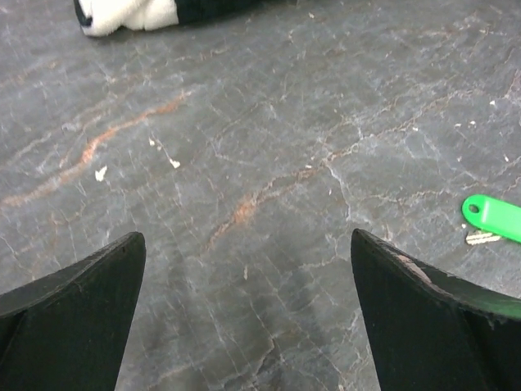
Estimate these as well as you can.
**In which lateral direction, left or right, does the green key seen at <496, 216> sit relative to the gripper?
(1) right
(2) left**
(1)

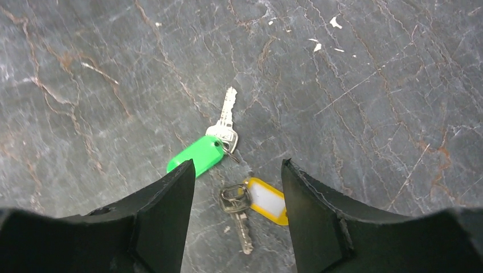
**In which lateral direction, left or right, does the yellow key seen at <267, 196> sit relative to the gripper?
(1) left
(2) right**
(2)

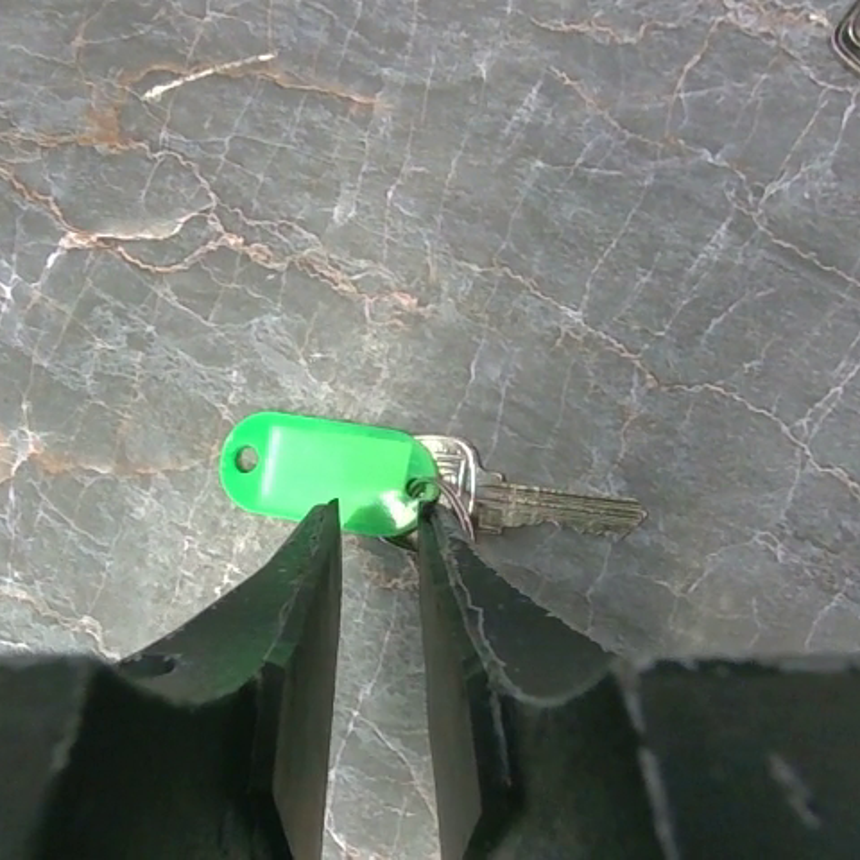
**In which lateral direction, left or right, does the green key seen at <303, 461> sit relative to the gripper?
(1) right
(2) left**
(2)

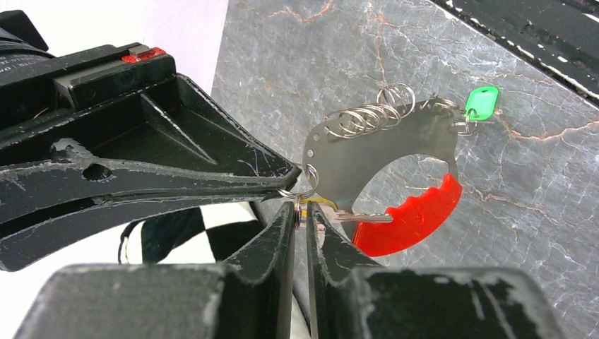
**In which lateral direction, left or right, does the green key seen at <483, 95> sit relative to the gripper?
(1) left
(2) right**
(2)

